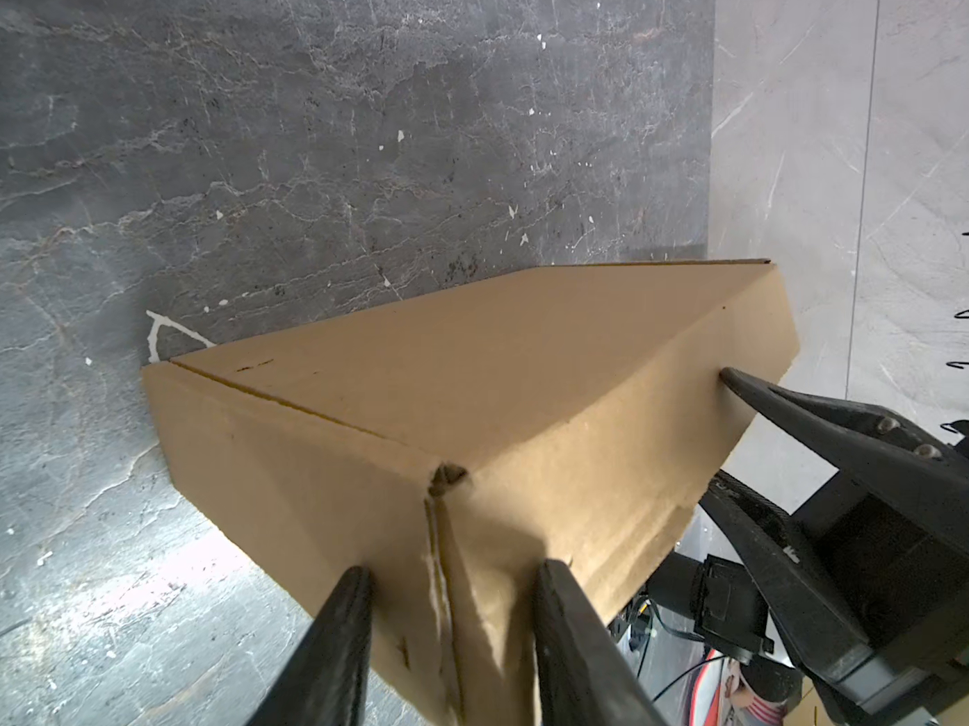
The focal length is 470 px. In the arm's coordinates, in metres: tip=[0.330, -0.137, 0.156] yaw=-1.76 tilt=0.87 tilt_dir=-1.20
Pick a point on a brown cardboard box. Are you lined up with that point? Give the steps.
Brown cardboard box: at (461, 433)
Spot straight below the gripper: (199, 447)
Gap right in the picture ≈ 0.001 m
Gap up in the picture ≈ 0.033 m
Picture right, in the arm's axes = (cos(yaw), sin(yaw)) = (cos(-1.76), sin(-1.76)) = (-0.188, -0.982)
Picture up, in the arm's axes = (-sin(yaw), cos(yaw)) = (0.982, -0.188)
Move = gap right × picture right + gap up × picture up = 0.001 × (-0.188, -0.982) + 0.033 × (0.982, -0.188) = (0.032, -0.007) m
New position = tip + move = (0.330, -0.137) + (0.032, -0.007) = (0.362, -0.144) m
Distance to move = √(0.032² + (-0.007)²) = 0.033 m
Lined up (within 0.02 m)? 0.033 ≥ 0.02, so no
